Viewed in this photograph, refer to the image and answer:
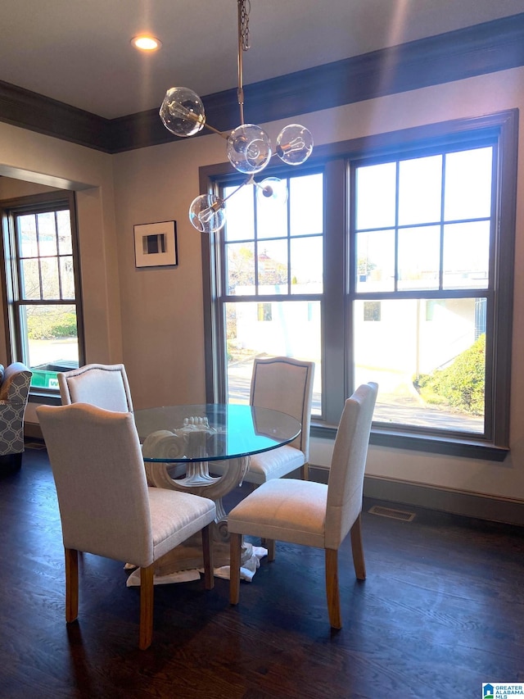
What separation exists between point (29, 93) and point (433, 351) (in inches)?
130

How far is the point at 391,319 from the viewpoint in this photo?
3396mm

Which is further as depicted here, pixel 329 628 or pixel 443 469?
pixel 443 469

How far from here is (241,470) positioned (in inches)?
102

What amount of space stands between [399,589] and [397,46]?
9.84 feet

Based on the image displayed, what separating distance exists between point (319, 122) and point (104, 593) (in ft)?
10.2

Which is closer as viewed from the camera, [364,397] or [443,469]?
[364,397]

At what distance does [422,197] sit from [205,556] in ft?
8.13

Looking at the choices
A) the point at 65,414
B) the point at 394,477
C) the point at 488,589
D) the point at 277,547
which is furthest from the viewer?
the point at 394,477

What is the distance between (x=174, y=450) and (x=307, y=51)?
8.09ft

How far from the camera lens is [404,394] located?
3414mm

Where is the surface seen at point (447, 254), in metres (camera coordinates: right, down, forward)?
(1.16, -0.59, 3.15)

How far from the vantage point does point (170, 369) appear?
167 inches

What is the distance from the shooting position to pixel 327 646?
6.64ft

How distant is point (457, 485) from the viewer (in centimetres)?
318

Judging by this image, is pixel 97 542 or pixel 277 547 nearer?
pixel 97 542

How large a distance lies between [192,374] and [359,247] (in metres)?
1.67

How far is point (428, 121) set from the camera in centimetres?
306

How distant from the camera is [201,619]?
2.23 meters

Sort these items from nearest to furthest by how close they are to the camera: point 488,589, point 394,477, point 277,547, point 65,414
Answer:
point 65,414 → point 488,589 → point 277,547 → point 394,477

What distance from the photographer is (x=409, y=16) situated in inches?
105

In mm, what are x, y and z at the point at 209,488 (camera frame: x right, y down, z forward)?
(-272, 718, 2602)

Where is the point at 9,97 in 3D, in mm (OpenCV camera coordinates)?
(-1737, -1728, 3469)
